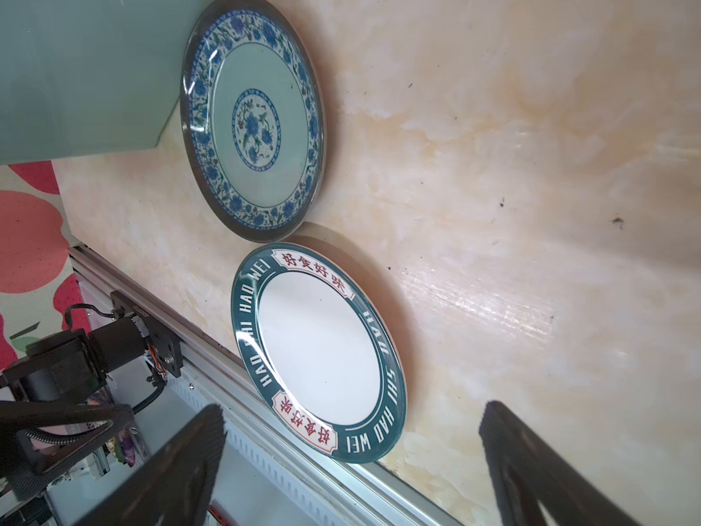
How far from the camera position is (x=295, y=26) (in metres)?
0.178

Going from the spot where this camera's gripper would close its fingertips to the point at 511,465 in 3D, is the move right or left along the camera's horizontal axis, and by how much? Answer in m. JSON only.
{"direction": "right", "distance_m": 0.044}

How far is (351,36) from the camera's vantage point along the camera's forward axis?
0.161m

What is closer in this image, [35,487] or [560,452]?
[560,452]

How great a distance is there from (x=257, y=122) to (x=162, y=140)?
15.4 centimetres

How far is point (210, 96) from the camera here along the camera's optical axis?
23.1 cm

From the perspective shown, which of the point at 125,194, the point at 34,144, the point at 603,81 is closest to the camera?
the point at 603,81

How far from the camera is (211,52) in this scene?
8.32 inches

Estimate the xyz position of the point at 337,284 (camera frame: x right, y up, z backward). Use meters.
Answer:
(-0.009, -0.014, -0.209)

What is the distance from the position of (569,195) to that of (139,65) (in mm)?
287

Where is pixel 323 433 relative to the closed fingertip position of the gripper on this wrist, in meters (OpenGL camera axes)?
(-0.024, -0.097, -0.175)

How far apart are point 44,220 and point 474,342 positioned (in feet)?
2.614

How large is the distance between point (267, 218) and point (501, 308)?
17.4 centimetres

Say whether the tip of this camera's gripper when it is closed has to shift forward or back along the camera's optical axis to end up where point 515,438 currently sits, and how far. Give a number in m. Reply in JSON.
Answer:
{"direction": "back", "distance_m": 0.018}

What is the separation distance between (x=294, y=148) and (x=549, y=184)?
15.3cm

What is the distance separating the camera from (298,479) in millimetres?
340

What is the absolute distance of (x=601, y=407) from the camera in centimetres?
14.9

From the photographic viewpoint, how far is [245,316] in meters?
0.286

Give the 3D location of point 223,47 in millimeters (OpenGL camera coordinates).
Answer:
(-91, 145, -206)

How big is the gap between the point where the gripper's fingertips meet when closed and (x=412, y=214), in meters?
0.113

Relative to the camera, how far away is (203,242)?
1.027 ft

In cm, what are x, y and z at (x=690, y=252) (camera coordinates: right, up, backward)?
(13.3, 0.4, -11.4)

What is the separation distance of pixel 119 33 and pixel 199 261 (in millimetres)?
201

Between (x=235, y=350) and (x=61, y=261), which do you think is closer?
(x=235, y=350)

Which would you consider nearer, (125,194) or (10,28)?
(10,28)

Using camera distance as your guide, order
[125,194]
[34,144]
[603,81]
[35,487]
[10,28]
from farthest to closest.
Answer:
1. [125,194]
2. [34,144]
3. [35,487]
4. [10,28]
5. [603,81]

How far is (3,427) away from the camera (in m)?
0.192
